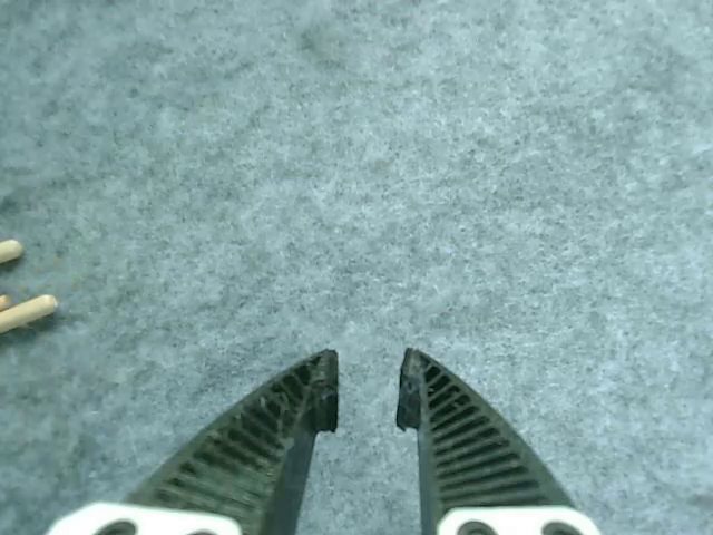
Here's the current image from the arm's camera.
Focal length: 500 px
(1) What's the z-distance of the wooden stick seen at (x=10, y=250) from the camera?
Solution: 14.8 cm
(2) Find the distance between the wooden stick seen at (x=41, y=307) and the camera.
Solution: 14.4 cm
